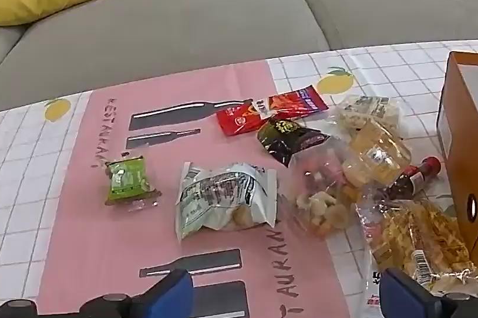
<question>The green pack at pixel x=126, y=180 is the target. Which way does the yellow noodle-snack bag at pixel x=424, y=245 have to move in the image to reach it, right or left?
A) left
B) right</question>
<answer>A) left</answer>
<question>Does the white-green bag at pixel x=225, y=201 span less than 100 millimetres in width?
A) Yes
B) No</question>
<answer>A) Yes</answer>
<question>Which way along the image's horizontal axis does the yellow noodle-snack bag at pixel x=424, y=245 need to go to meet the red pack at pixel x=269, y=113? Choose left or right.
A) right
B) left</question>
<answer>B) left</answer>
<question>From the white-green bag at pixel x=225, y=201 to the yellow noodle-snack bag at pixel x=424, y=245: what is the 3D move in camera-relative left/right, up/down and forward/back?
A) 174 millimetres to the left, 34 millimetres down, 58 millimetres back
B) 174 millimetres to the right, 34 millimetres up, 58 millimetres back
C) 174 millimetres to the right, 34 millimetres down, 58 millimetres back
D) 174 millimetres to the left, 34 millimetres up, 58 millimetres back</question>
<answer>C) 174 millimetres to the right, 34 millimetres down, 58 millimetres back</answer>
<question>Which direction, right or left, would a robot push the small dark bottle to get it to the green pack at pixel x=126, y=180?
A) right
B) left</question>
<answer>B) left</answer>
